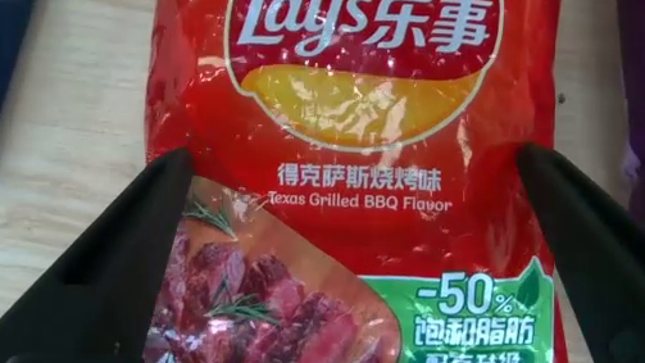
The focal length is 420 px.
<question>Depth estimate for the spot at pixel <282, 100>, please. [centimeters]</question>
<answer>Roughly 12.2 cm from the viewpoint.</answer>
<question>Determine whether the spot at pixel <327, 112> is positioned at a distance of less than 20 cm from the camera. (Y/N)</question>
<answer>Y</answer>
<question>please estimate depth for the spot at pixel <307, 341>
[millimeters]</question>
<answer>Estimated at 121 mm.</answer>
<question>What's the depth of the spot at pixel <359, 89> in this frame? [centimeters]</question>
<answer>It's roughly 12.2 cm from the lens.</answer>
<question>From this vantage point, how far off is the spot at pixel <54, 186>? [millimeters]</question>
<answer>Roughly 185 mm.</answer>
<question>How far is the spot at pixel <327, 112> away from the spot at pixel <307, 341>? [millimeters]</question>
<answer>Best guess: 67 mm.</answer>
